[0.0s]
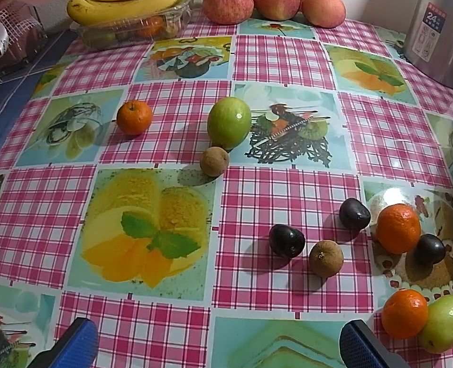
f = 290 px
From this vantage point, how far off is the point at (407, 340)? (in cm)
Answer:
16.6 cm
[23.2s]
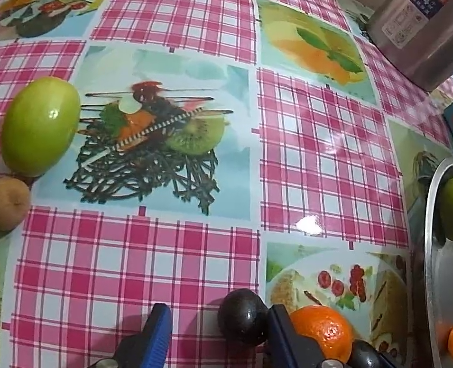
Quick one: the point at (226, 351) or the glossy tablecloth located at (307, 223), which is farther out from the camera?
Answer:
the glossy tablecloth located at (307, 223)
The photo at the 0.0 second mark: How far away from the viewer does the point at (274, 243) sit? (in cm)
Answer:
19.9 cm
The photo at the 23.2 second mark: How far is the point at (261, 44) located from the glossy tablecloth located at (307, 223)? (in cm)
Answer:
14.7 cm
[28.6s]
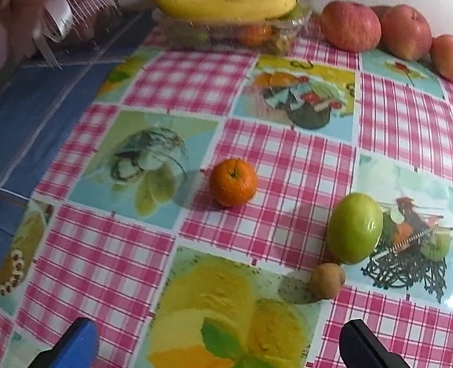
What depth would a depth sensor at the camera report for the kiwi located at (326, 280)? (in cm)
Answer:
17.2 cm
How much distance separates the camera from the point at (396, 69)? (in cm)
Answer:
30.9 cm
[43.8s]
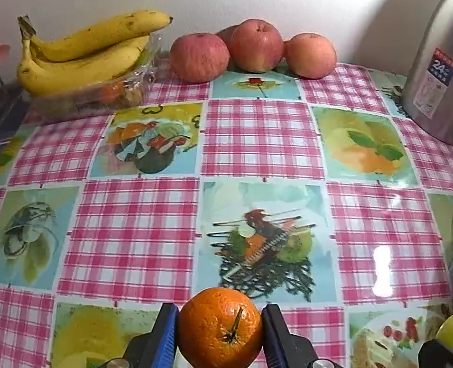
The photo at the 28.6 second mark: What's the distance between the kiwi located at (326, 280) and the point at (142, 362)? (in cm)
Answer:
13.9 cm
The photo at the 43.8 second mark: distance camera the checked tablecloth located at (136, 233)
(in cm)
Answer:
24.9 cm
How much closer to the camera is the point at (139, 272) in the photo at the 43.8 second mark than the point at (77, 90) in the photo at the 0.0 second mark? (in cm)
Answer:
11.4 cm
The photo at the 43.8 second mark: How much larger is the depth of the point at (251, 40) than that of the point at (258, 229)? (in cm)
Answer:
10.9 cm
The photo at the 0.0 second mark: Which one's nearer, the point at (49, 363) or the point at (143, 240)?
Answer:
the point at (49, 363)
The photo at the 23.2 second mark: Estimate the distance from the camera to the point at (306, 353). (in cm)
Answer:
7.9 cm
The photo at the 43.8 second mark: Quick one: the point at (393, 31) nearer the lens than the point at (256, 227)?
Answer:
no
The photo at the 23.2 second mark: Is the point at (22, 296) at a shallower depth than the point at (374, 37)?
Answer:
yes
